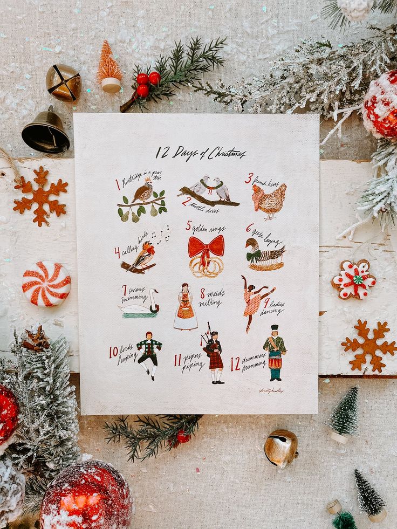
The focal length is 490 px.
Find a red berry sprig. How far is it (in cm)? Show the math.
Pixel: (143, 87)
Opposite edges: (121, 111), (157, 71)
Size in the image = √((157 − 121)² + (111 − 71)²) = 54 px
Real size ≈ 4.4 cm
Distance from the camera = focal length × real size / size in the image = 490 × 4.4 / 54 = 39.9 cm
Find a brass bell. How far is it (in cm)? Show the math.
Pixel: (46, 134)
Opposite edges: (32, 122), (67, 150)
Size in the image = √((67 − 32)² + (150 − 122)²) = 45 px
Real size ≈ 3.8 cm
Distance from the camera = focal length × real size / size in the image = 490 × 3.8 / 45 = 41.4 cm
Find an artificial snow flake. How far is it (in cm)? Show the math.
Pixel: (40, 197)
Opposite edges: (22, 176), (48, 224)
Size in the image = √((48 − 22)² + (224 − 176)²) = 55 px
Real size ≈ 4.5 cm
Distance from the camera = focal length × real size / size in the image = 490 × 4.5 / 55 = 40.1 cm
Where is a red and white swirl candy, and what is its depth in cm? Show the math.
Pixel: (46, 283)
Opposite edges: (22, 287), (70, 280)
Size in the image = √((70 − 22)² + (287 − 280)²) = 49 px
Real size ≈ 4.1 cm
Distance from the camera = focal length × real size / size in the image = 490 × 4.1 / 49 = 41.0 cm
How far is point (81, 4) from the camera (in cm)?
42.3
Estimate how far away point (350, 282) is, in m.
0.415
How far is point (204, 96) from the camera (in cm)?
42.4
